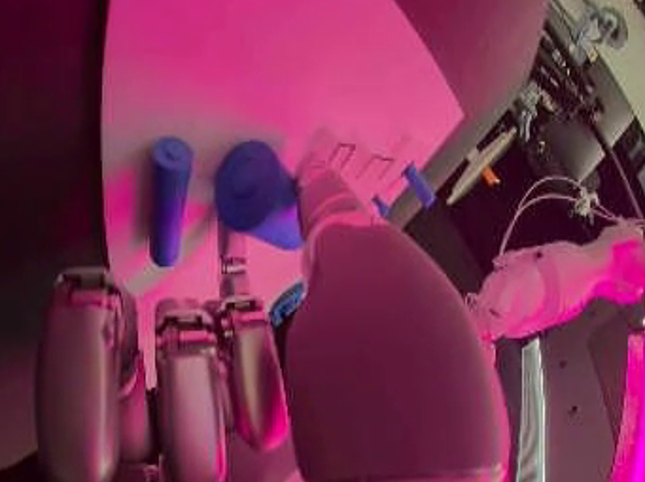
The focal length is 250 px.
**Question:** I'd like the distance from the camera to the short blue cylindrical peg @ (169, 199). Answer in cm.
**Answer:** roughly 8.3 cm

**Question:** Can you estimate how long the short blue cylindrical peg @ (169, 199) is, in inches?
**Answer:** roughly 1.9 in

